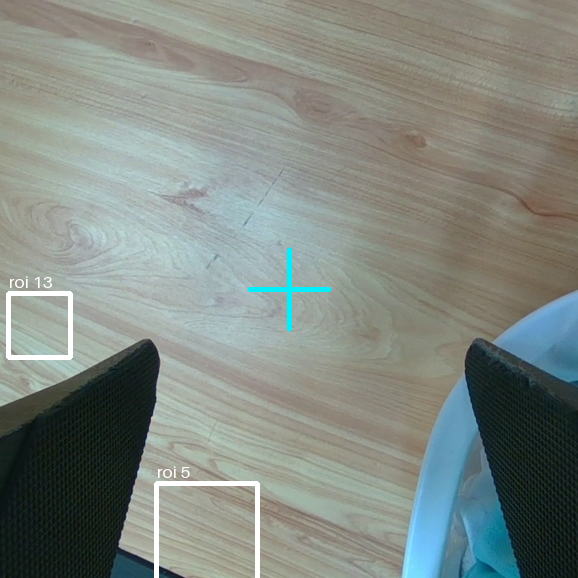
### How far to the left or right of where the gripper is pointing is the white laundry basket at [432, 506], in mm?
Right 37 mm

